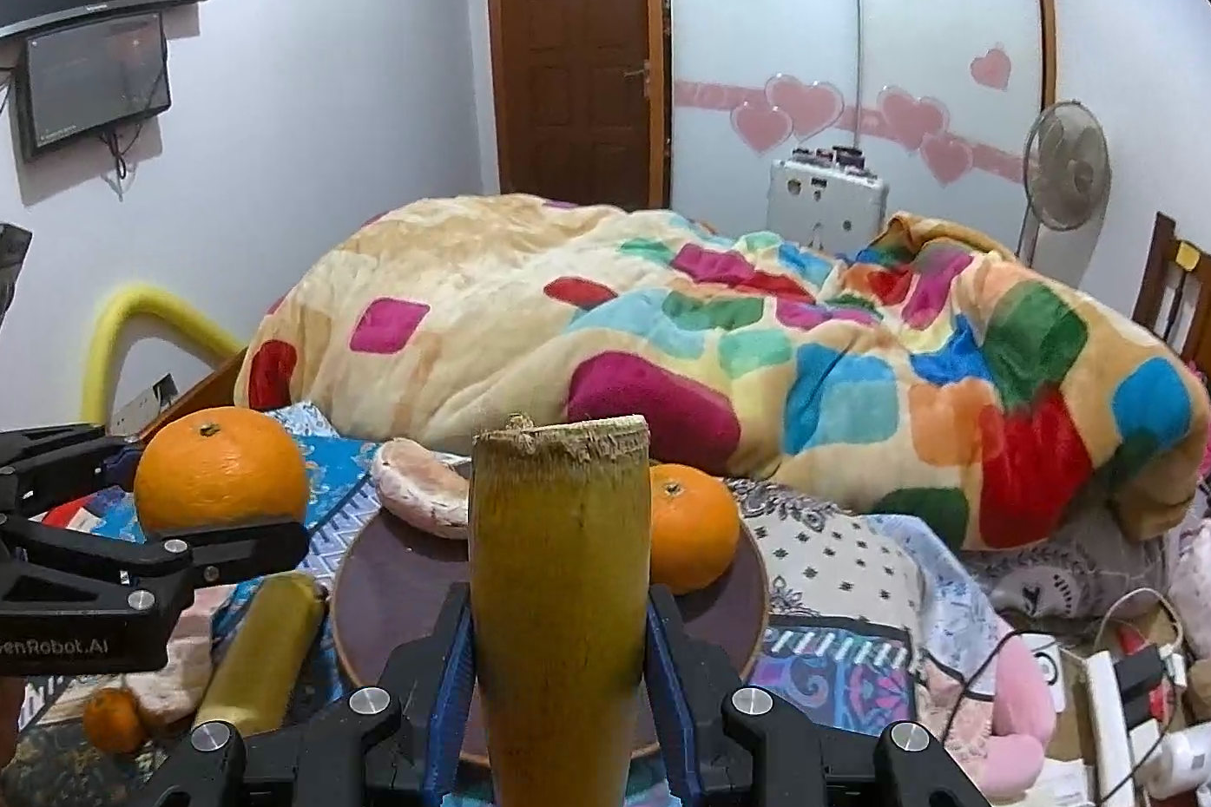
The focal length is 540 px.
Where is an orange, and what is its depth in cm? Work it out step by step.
Position in the image: (692, 508)
Edges: (695, 468), (696, 590)
Size in pixels = sqrt((696 - 695)^2 + (590 - 468)^2) = 122 px
True size ≈ 5.3 cm
Distance = focal length * true size / size in pixels = 540 * 5.3 / 122 = 23.5 cm
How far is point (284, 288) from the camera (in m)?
1.466
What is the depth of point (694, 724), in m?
0.074
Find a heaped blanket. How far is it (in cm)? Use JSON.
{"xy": [928, 378], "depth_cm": 45.7}
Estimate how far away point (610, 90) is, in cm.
204.3
